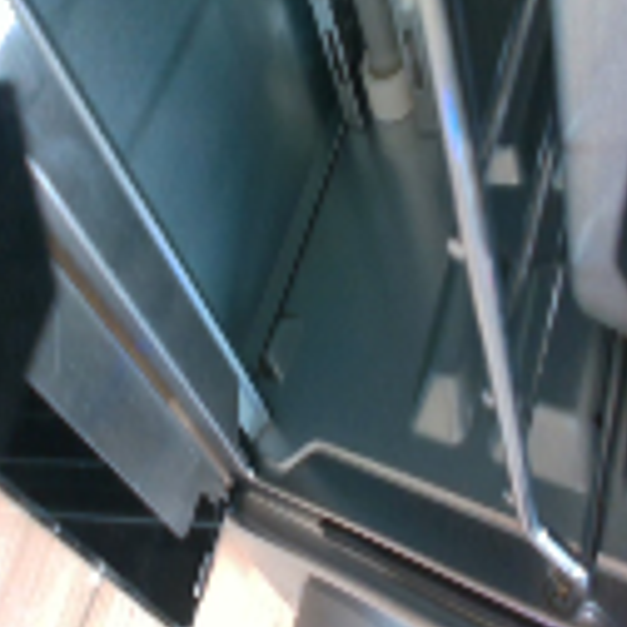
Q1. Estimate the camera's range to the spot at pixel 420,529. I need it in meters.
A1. roughly 0.130 m

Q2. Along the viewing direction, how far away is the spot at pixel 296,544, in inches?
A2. roughly 5.7 in

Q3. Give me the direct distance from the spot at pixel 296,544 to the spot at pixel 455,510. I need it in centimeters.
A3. roughly 4.0 cm

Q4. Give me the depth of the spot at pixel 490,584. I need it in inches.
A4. roughly 4.7 in

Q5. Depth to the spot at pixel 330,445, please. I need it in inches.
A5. roughly 5.6 in

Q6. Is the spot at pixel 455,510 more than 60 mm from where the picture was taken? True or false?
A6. true

